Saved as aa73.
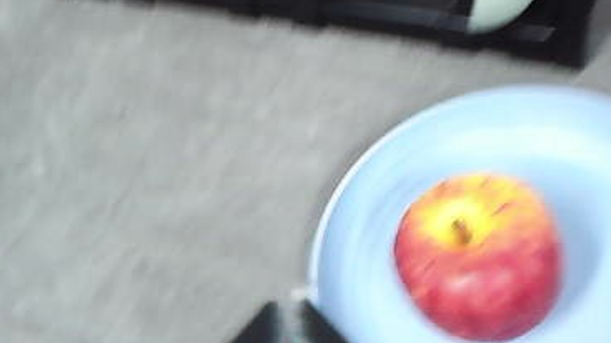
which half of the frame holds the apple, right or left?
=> right
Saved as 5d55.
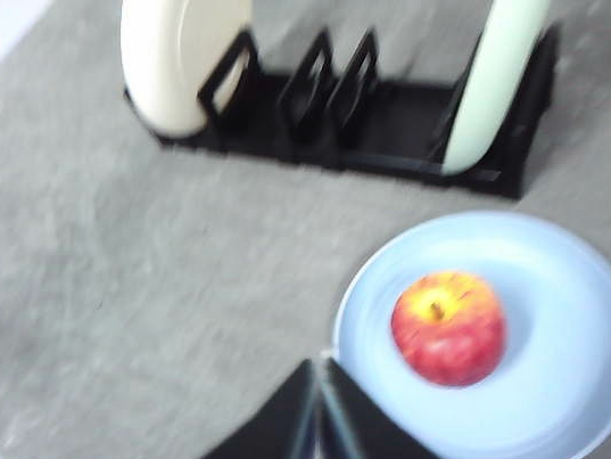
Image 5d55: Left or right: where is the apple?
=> right
